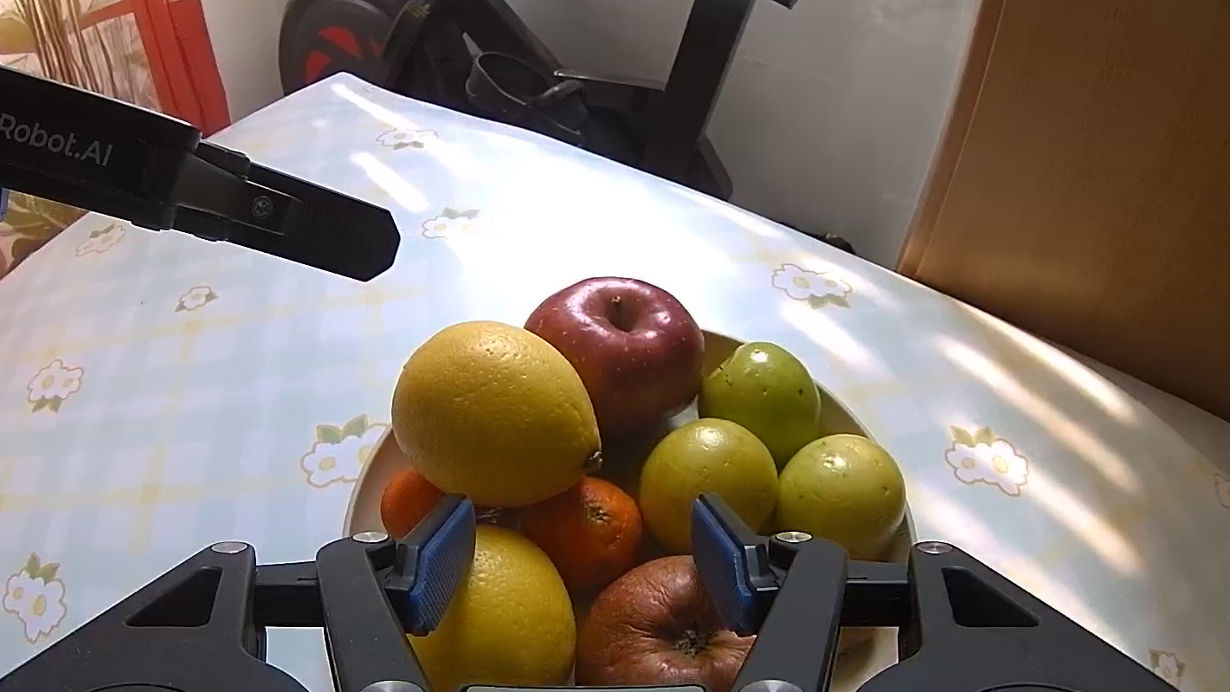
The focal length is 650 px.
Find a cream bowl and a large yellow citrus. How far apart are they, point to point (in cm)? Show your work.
Cream bowl: at (839, 405), depth ≈ 24.2 cm
Large yellow citrus: at (497, 414), depth ≈ 17.8 cm
Offset in the image plane ≈ 12.5 cm
Depth offset = 24.2 − 17.8 = 6.4 cm
Distance = √(offset in the image plane² + depth offset²) = √(12.5² + 6.4²) = 14.0 cm
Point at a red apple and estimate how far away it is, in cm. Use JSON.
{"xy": [618, 340], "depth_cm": 22.2}
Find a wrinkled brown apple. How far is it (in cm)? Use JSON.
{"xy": [666, 622], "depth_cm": 15.2}
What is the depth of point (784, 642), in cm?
6.8
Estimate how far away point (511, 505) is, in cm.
19.3
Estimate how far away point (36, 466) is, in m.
0.239
